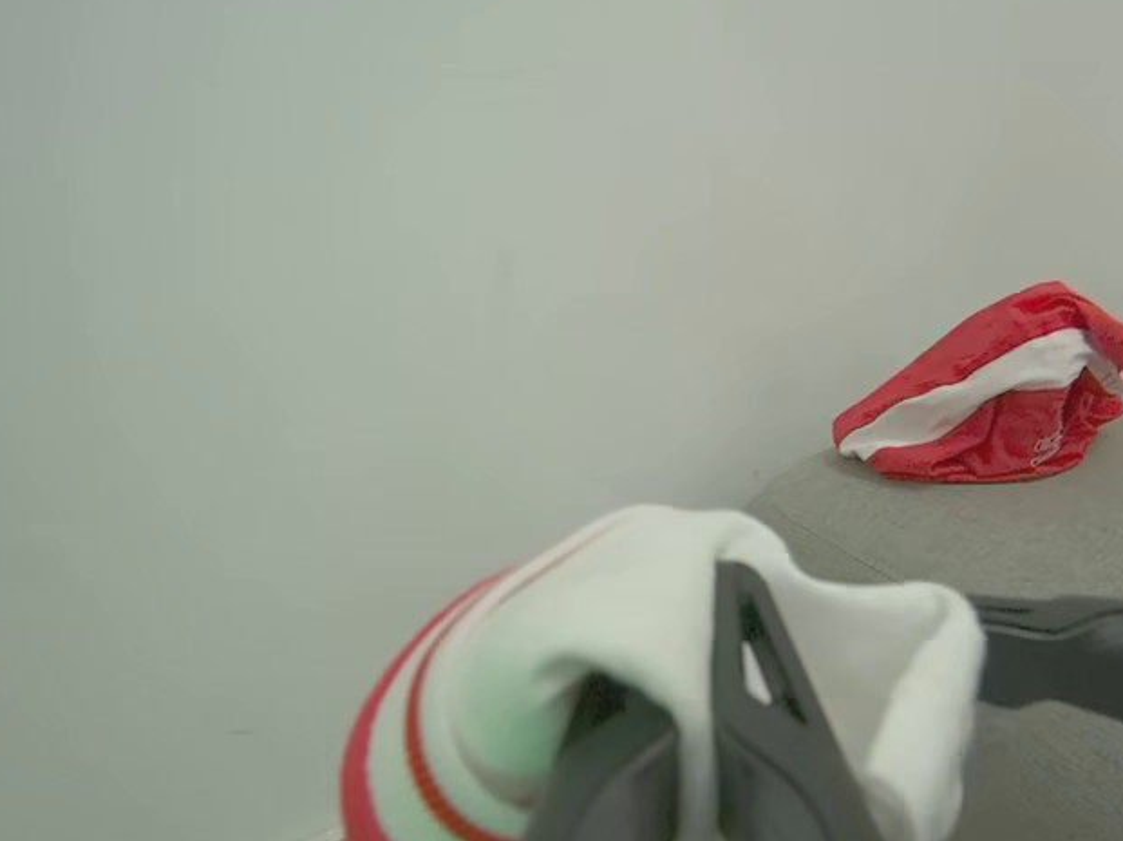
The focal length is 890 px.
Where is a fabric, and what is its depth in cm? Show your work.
Pixel: (990, 411)
Endpoints: (905, 479), (1116, 320)
Size in pixels = sqrt((1116 - 905)^2 + (479 - 320)^2) = 264 px
True size: about 16.2 cm
Distance = focal length * true size / size in pixels = 890 * 16.2 / 264 = 54.6 cm
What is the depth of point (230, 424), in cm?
55.5
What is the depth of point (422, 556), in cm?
67.2
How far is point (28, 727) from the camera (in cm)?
55.3
